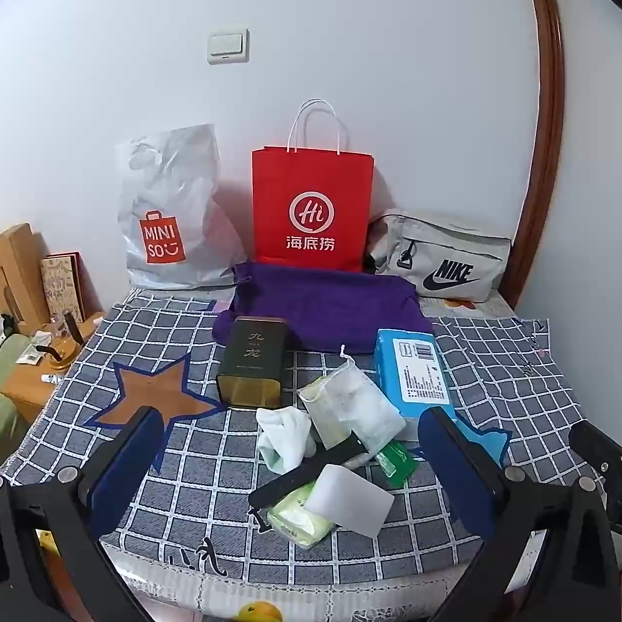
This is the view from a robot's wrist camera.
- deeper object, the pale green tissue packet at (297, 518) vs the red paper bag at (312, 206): the red paper bag
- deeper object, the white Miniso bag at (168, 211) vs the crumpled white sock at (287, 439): the white Miniso bag
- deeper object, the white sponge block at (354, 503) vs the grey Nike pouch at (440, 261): the grey Nike pouch
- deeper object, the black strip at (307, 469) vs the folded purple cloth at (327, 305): the folded purple cloth
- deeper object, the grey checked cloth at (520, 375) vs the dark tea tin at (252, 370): the grey checked cloth
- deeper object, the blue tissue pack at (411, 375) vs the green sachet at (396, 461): the blue tissue pack
